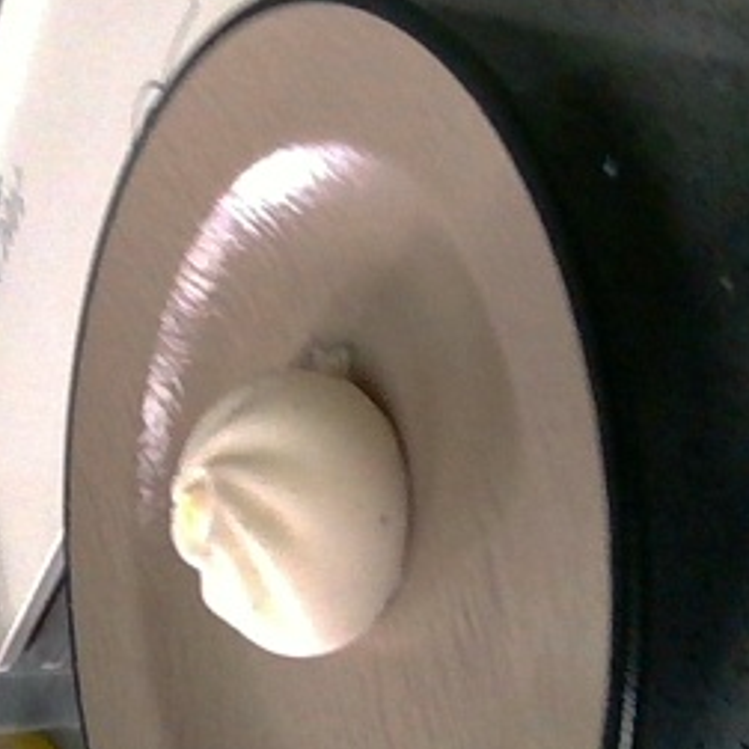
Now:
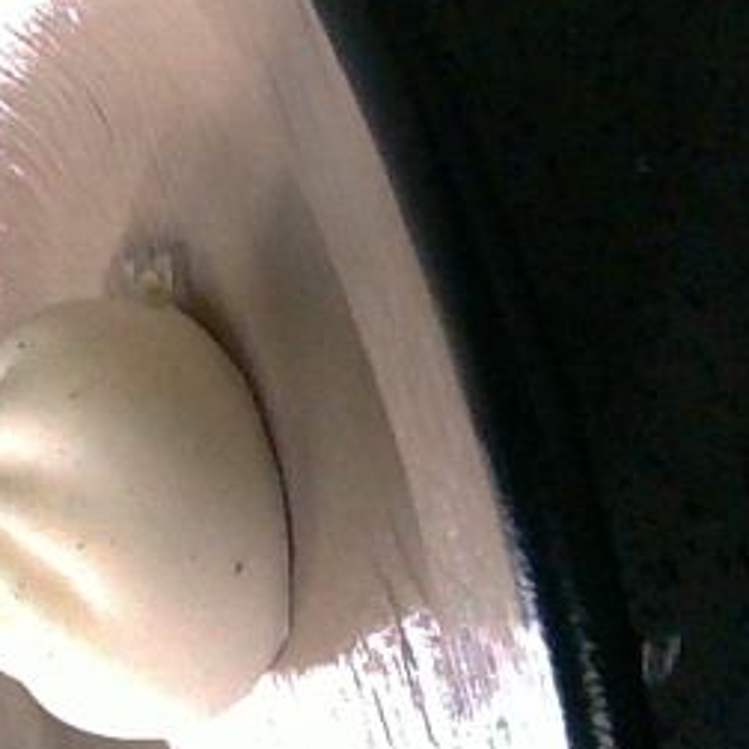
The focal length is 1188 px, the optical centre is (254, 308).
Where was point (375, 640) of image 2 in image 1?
[468, 563]
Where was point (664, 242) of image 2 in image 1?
[634, 337]
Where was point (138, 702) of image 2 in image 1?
[303, 596]
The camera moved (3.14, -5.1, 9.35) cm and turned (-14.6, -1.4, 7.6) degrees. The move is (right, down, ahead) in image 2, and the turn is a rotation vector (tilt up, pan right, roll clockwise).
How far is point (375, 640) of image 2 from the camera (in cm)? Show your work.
Same point in image 1: (468, 563)
Lens distortion: small
With the camera's turn undone = (468, 563) rotated by (14.6, 1.4, -7.6) degrees = (505, 226)
Parallax in y = 226 - 640 = -414 px
Pixels from centre = 226 - 308 = -82 px
Depth = (focal length * move down - pixels from centre * move ahead) / parallax = (1188 * (-5.1) - (-82) * 9.35) / (-414) = (-6058.8 - (-766.7)) / (-414) = -5292.1 / (-414) = 12.8 cm
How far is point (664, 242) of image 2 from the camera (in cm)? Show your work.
Same point in image 1: (634, 337)
Lens distortion: small
With the camera's turn undone = (634, 337) rotated by (14.6, 1.4, -7.6) degrees = (659, -26)
Parallax in y = -26 - 242 = -268 px
Pixels from centre = -26 - 308 = -334 px
Depth = (focal length * move down - pixels from centre * move ahead) / parallax = (1188 * (-5.1) - (-334) * 9.35) / (-268) = (-6058.8 - (-3122.9)) / (-268) = -2935.9 / (-268) = 11.0 cm
